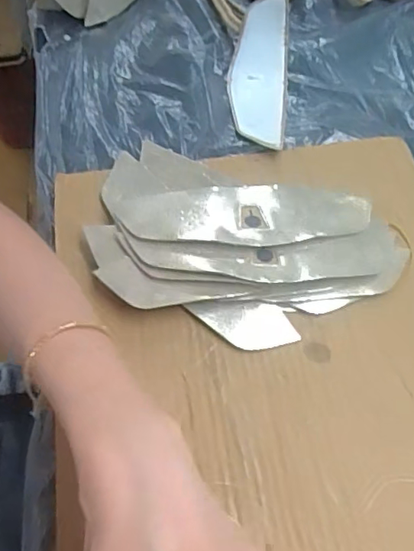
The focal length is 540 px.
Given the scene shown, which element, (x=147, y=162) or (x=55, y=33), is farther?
(x=55, y=33)

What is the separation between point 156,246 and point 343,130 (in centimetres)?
19.6

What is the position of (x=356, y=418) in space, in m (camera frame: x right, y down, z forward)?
(0.091, 0.086, 0.343)

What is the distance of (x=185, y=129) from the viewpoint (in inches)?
17.77

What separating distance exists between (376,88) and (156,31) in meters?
0.215

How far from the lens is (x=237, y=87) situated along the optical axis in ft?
1.559

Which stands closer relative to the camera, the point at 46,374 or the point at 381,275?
the point at 46,374

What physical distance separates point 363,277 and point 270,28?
25.2 centimetres

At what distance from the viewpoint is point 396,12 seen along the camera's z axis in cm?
50.6

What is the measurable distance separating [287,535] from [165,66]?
384 mm

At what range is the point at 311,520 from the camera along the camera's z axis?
318 mm

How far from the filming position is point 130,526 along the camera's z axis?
8.58 inches

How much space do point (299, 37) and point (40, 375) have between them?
40.0 cm

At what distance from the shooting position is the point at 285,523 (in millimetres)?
318

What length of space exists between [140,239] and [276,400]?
0.136 metres

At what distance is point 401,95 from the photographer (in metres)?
0.462

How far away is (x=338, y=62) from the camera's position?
48.4cm

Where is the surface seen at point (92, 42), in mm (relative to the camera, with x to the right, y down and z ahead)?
(-110, -224, 503)

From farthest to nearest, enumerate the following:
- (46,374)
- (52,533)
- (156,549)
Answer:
1. (52,533)
2. (46,374)
3. (156,549)

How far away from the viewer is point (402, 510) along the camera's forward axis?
0.319 m

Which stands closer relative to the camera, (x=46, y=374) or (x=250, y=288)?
(x=46, y=374)

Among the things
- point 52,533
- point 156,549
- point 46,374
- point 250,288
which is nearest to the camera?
point 156,549

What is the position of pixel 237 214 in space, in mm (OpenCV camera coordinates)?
(21, -43, 379)
